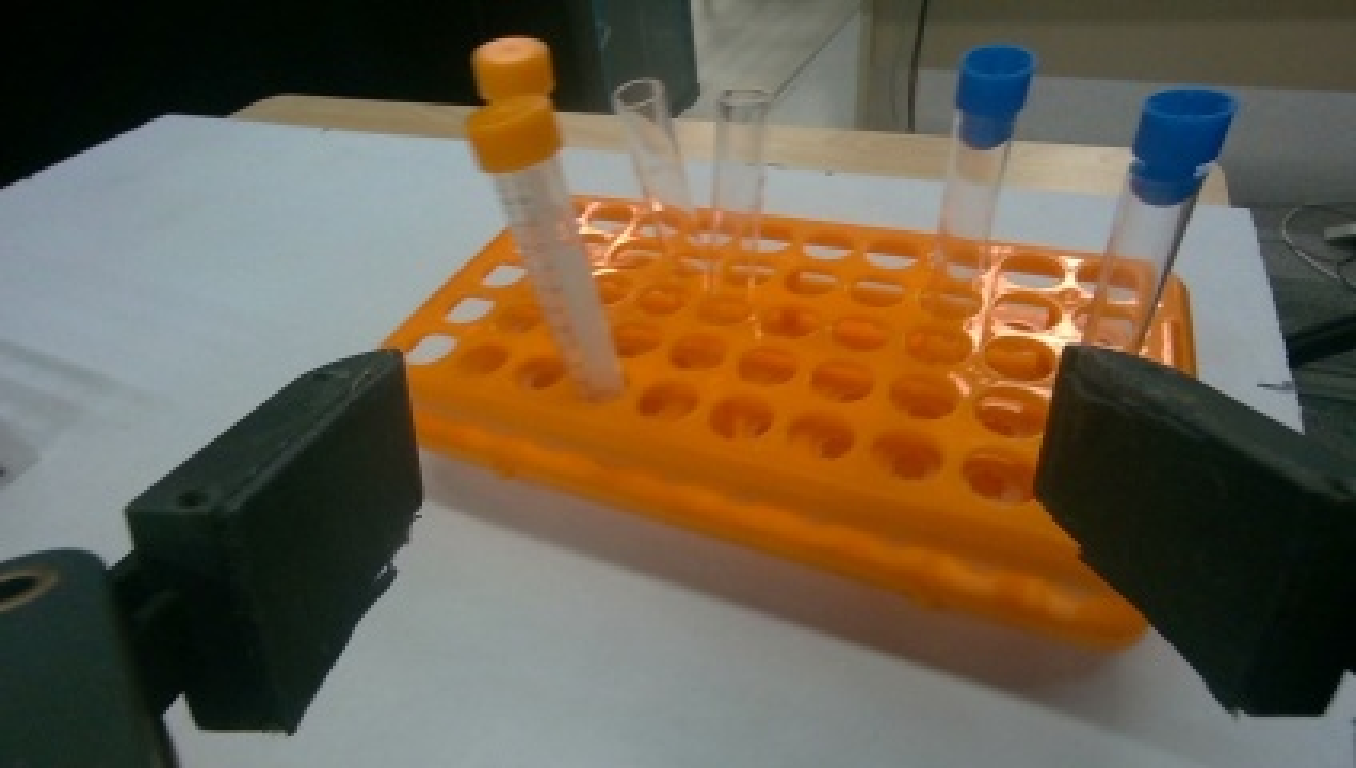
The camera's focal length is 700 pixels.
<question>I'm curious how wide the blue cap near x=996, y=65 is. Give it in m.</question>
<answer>Somewhere near 0.015 m.</answer>
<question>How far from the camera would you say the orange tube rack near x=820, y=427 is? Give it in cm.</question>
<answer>18.9 cm, roughly.</answer>
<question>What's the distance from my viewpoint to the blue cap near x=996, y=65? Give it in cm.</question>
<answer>Estimated at 16.1 cm.</answer>
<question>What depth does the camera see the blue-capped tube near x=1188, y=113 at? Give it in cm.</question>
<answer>About 13.9 cm.</answer>
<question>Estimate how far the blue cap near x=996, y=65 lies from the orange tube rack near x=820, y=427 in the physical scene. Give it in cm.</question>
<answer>About 9.7 cm apart.</answer>
